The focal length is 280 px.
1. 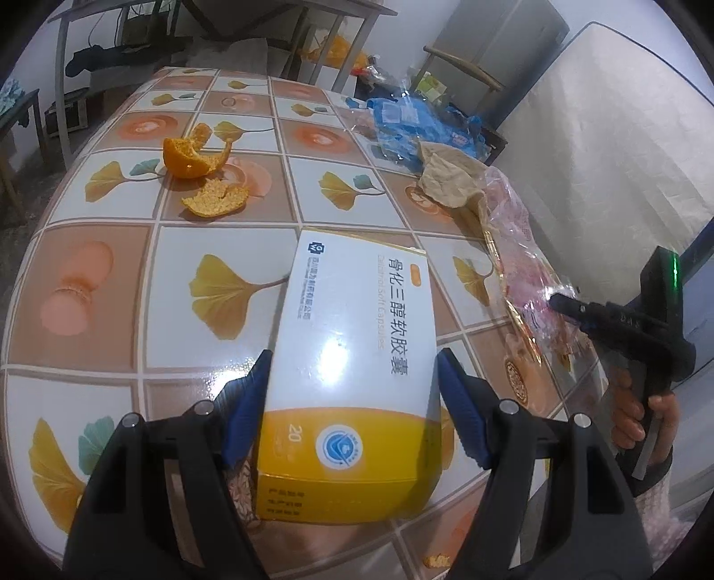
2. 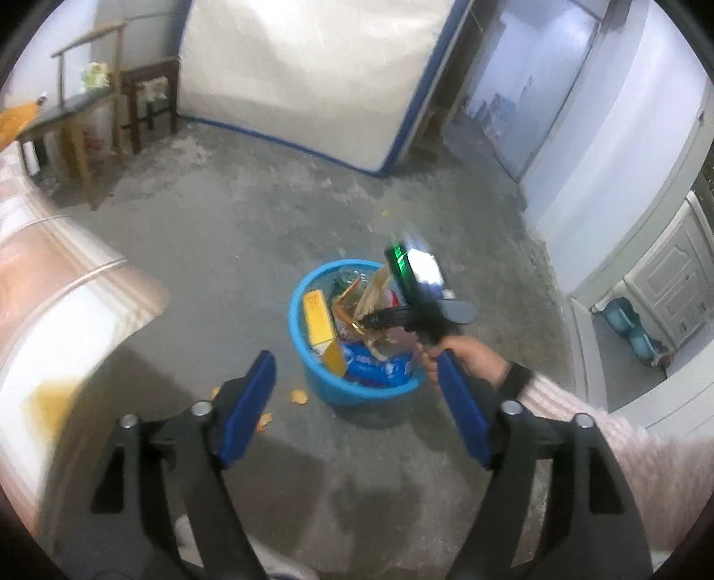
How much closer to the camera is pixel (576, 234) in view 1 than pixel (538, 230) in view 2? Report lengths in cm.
27.3 centimeters
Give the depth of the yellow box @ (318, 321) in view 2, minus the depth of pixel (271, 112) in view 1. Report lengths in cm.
10.0 centimeters
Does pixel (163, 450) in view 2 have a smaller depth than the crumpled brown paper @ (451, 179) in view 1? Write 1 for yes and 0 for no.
1
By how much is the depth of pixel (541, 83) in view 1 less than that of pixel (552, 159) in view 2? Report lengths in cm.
29.5 centimeters
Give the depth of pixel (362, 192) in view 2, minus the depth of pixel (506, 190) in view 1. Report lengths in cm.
80.2 centimeters
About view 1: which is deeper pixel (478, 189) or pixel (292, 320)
pixel (478, 189)
